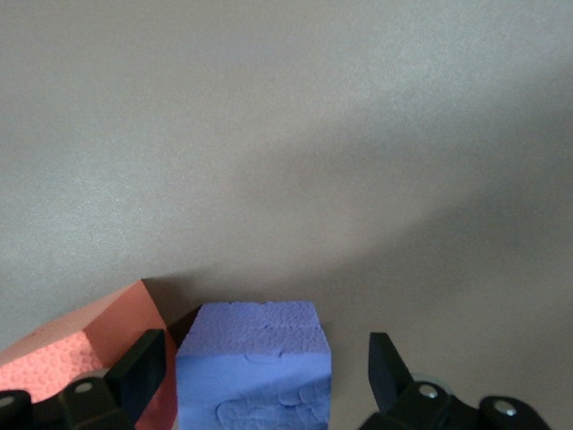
Looking at this image, would you say the pink block at [86, 339] sits more than 3.2 cm from the gripper's fingertips in a direct line?
yep
The pink block at [86, 339] stays where it is. Does the purple block at [253, 360] need to be moved left or right to reach it?
left
